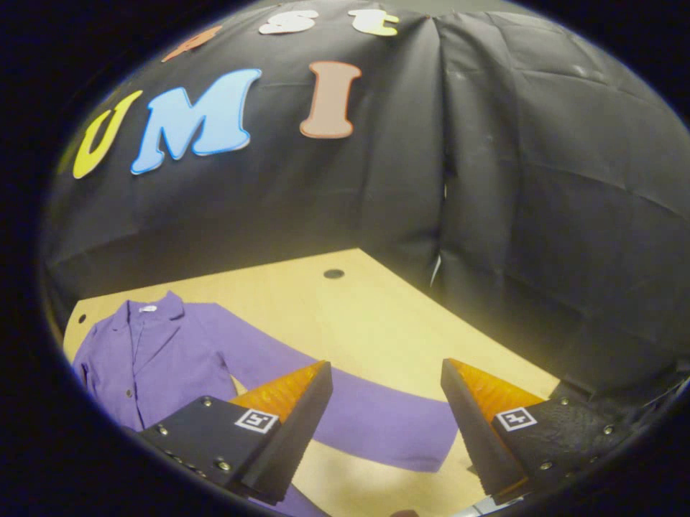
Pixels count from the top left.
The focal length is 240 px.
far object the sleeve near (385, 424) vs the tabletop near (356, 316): The tabletop.
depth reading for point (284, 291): 497 millimetres.
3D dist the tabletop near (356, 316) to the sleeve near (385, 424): 234 millimetres.
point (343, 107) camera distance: 518 millimetres.
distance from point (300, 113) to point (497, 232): 637 millimetres.
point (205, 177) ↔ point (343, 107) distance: 421 millimetres.
